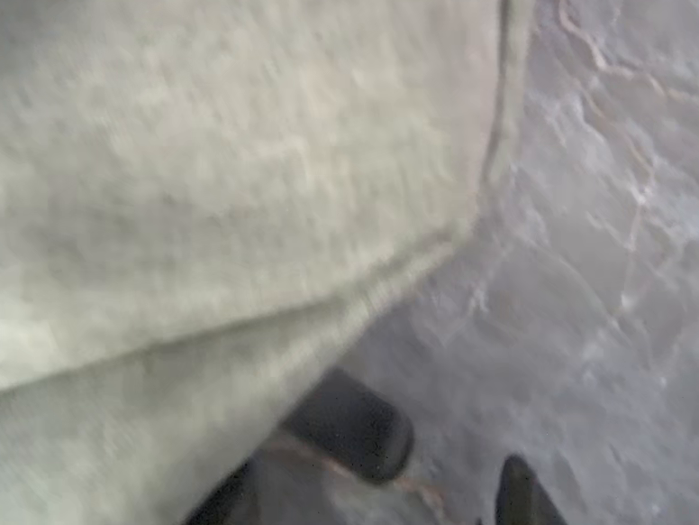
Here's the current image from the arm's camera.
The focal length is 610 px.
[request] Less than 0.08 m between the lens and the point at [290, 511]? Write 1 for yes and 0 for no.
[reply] 0
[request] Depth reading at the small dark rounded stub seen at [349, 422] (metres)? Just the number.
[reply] 0.105
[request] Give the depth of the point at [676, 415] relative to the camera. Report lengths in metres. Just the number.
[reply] 0.111
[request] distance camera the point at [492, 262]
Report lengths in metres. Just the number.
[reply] 0.105
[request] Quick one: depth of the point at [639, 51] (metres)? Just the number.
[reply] 0.104
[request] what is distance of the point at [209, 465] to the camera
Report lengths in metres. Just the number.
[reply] 0.091
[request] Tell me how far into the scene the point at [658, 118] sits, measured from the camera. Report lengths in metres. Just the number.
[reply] 0.105
